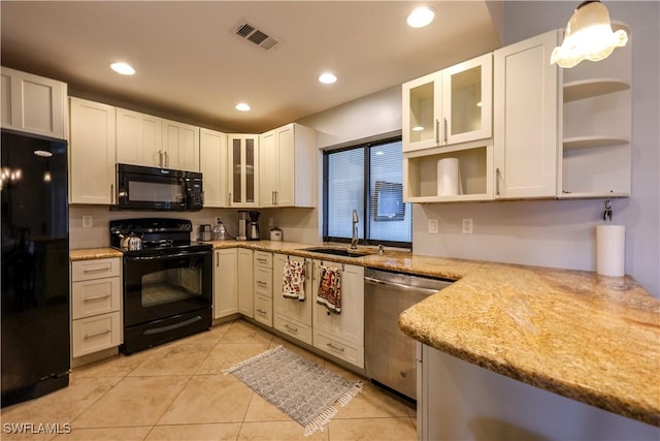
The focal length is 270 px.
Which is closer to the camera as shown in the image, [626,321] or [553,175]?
[626,321]

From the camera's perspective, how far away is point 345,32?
1826 millimetres

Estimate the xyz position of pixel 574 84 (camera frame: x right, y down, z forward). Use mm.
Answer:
(1338, -744, 1502)

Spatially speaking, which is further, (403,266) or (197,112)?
(197,112)

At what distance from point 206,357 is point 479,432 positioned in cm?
220

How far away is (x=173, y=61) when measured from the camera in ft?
7.11

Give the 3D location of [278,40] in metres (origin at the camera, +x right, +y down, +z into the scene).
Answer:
(-0.36, -1.25, 1.92)

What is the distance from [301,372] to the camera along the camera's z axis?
2.17 m

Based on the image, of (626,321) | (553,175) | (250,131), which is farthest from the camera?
(250,131)

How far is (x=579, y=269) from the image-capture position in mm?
1674

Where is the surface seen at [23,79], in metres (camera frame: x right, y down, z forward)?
(-2.11, -0.97, 1.89)

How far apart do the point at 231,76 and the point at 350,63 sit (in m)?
1.05

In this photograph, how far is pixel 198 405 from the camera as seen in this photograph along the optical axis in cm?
179

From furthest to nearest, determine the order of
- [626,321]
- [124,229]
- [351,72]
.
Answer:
[124,229] > [351,72] > [626,321]

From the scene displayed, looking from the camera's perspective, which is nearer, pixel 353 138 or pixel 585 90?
pixel 585 90

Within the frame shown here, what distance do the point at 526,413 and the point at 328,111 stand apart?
3.06 meters

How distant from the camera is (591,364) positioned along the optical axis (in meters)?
0.59

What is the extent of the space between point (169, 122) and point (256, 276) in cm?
191

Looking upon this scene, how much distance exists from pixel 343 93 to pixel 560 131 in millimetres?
1851

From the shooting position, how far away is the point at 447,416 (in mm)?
1026

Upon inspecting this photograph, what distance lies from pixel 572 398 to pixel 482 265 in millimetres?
1444

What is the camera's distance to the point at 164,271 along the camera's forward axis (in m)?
2.61

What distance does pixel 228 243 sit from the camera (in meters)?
3.22
